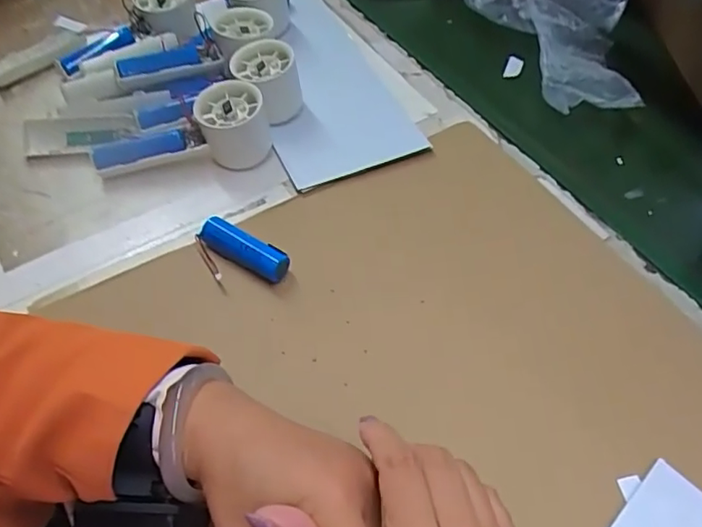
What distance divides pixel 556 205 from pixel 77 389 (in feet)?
1.334

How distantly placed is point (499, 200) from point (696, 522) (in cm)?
30.1

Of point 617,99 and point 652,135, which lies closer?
point 617,99

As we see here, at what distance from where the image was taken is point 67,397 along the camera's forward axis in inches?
11.34

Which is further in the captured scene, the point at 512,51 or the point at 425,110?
the point at 512,51

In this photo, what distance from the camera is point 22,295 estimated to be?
1.390ft

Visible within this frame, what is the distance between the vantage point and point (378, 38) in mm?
621

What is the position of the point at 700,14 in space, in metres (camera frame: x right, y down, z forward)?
(0.386, -0.275, 0.631)

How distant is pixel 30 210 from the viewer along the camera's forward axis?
467mm

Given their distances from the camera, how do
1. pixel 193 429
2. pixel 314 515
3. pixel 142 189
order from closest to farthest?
pixel 314 515, pixel 193 429, pixel 142 189

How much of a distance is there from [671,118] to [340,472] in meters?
0.547

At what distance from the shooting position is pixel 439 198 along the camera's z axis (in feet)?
1.786

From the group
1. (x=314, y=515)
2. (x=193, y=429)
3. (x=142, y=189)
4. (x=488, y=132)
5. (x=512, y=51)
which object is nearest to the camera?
(x=314, y=515)

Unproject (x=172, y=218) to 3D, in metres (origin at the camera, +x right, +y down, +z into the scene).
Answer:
(-0.143, -0.036, 0.458)

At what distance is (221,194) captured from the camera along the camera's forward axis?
1.571 feet

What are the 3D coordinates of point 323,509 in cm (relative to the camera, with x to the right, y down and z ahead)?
(-1.2, 10.5, 24.3)

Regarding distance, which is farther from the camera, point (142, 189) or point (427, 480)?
point (142, 189)

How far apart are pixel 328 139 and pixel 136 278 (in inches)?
8.26

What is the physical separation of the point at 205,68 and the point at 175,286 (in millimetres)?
213

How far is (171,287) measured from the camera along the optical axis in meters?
0.434

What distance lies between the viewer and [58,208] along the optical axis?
0.470 m

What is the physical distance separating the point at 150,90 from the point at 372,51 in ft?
0.773

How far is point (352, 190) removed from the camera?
0.514 m
